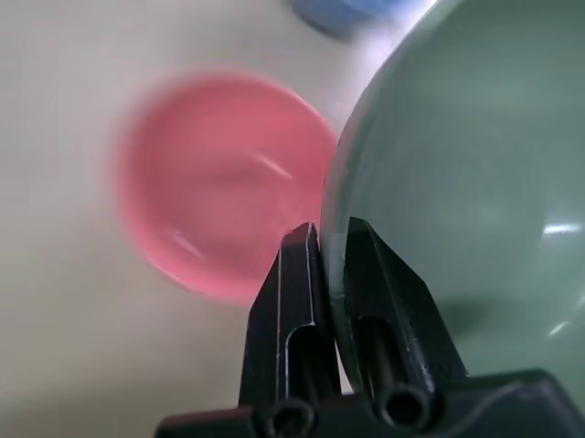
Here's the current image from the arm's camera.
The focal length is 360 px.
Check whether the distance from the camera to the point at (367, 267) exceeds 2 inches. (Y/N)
Y
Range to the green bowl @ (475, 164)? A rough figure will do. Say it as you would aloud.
Five inches
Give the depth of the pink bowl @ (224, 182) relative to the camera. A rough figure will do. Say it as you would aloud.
Nine inches
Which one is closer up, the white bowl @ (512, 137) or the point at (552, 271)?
Not visible
